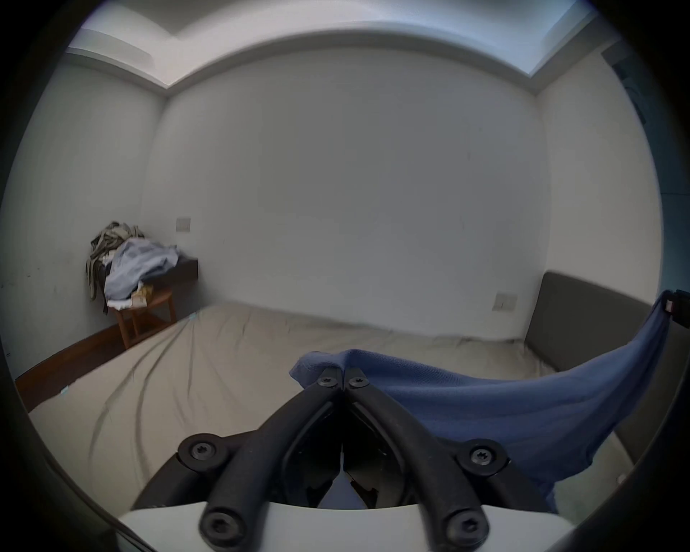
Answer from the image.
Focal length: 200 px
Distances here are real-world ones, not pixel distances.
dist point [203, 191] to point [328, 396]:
59.9 in
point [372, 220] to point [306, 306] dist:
22.9 in
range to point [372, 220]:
38.9 in
